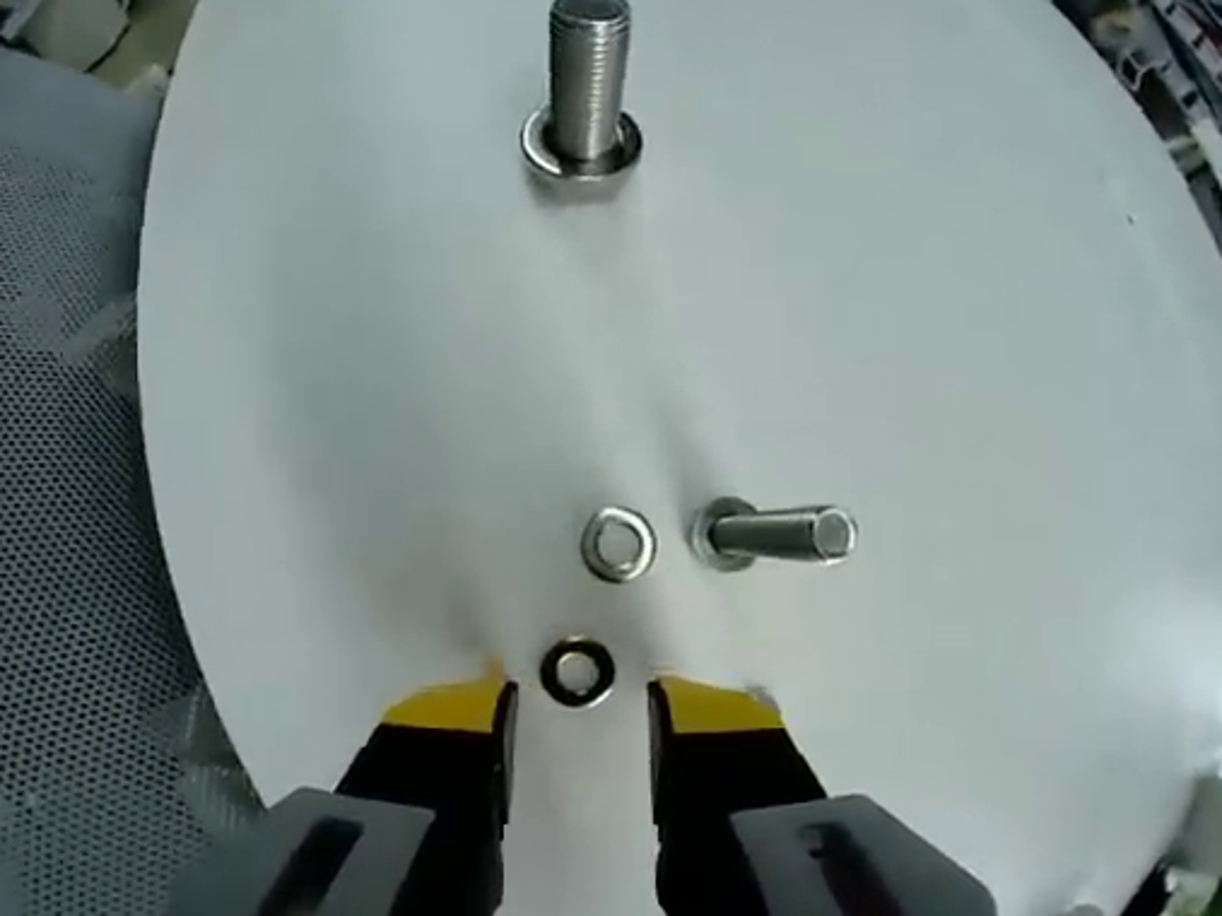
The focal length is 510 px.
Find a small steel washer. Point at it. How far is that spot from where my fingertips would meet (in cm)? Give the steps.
Where the fingertips would meet: at (604, 670), depth ≈ 12.8 cm
Small steel washer: at (611, 519), depth ≈ 12.7 cm
Ahead = object depth - fingertip depth = 12.7 - 12.8 = -0.1 cm
Right of the fingertips ≈ 0.1 cm
Down from the fingertips ≈ -4.1 cm
Distance = √(ahead² + right² + down²) = √((-0.1)² + 0.1² + (-4.1)²) = 4.1 cm
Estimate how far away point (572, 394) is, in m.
0.132
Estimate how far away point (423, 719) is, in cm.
8.3
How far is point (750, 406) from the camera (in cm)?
13.2
